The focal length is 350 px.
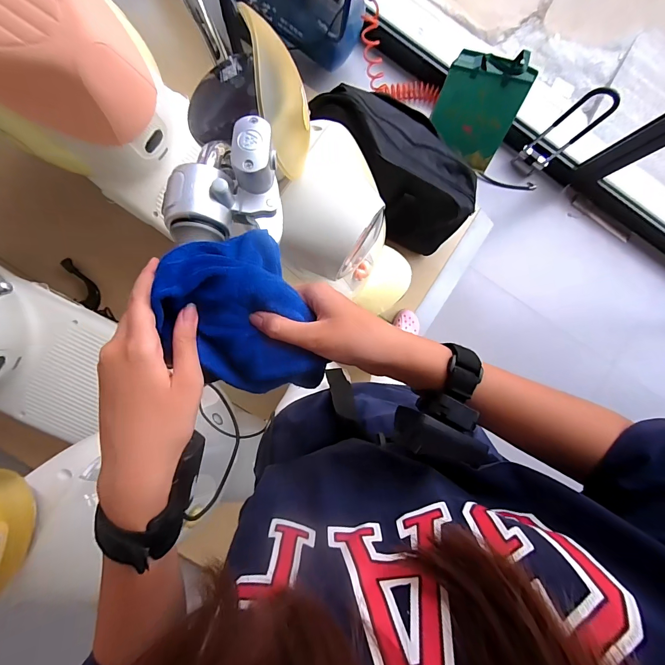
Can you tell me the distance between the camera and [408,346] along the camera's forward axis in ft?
0.862

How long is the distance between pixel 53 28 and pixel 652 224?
6.482 feet

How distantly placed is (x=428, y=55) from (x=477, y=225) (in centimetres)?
66.2

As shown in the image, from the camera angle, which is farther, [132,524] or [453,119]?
[453,119]

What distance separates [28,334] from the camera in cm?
91.7

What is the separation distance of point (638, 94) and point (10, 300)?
2546mm

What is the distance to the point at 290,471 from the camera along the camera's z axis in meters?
0.318

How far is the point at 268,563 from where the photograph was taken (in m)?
0.221

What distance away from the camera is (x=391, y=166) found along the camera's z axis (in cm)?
104.6

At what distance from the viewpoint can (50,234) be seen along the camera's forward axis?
4.229 feet

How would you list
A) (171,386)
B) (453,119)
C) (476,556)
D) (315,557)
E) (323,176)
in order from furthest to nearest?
(453,119)
(323,176)
(171,386)
(315,557)
(476,556)

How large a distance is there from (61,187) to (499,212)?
180.1cm

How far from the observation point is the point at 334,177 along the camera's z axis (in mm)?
563

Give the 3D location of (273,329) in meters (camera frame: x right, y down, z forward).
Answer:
(-0.045, -0.002, 0.268)

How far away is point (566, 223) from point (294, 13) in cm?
136.4

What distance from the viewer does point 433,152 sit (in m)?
1.090

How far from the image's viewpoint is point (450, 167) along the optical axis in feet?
3.507

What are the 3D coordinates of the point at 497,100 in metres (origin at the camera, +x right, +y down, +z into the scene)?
(0.541, -0.758, 1.142)

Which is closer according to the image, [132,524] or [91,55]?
[132,524]

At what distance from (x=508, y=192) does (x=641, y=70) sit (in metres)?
0.822

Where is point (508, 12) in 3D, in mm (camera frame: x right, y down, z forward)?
(777, -1409, 1539)

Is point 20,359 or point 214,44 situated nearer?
point 214,44

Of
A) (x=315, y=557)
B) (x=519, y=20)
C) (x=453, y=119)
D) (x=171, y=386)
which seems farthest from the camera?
(x=519, y=20)
